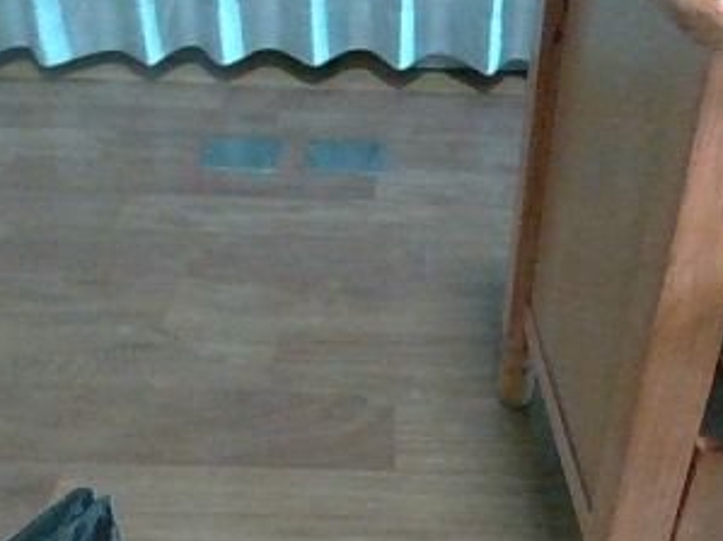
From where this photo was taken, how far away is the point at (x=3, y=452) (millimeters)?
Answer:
911 millimeters from the camera.
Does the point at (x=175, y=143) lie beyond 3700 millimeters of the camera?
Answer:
Nope.
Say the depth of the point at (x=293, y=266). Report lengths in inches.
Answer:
About 48.3 inches.
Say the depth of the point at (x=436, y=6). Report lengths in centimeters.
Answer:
That's 184.6 centimeters.
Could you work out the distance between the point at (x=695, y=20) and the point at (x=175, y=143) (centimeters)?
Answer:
roughly 127.2 centimeters
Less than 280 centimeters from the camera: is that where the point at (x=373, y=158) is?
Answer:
Yep.
